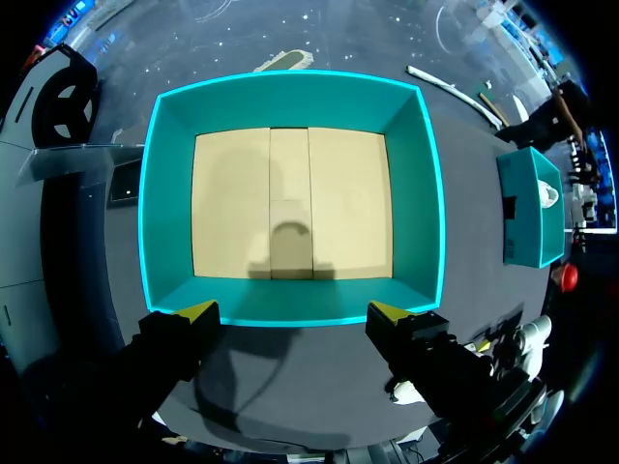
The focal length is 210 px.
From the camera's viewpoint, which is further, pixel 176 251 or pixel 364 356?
pixel 364 356

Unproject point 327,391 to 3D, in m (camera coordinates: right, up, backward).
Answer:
(0.058, -0.352, -0.344)

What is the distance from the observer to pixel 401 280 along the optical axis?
0.303m

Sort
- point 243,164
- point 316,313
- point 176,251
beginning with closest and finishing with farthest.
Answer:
point 316,313, point 176,251, point 243,164

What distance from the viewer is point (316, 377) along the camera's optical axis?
343 mm

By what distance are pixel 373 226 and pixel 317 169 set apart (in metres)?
0.136

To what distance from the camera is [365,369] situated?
0.345 meters

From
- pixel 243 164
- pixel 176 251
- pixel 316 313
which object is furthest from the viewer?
pixel 243 164

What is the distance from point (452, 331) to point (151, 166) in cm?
66.8

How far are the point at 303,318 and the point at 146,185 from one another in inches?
9.77

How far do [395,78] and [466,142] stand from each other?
0.235m

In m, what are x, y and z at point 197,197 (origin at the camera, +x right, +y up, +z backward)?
(-0.181, 0.057, -0.326)

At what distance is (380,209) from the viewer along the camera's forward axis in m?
0.337

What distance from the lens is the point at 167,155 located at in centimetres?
24.1

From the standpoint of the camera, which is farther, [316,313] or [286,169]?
[286,169]

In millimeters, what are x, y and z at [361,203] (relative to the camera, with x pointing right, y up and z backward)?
(102, 45, -335)

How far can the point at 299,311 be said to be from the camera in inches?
8.67

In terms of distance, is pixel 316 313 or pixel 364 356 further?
pixel 364 356

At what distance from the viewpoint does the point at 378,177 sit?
33.5 centimetres

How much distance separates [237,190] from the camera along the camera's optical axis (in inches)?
12.87

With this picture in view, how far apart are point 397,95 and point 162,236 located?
38.6cm

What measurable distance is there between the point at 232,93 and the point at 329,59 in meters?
0.276

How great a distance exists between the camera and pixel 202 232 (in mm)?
327
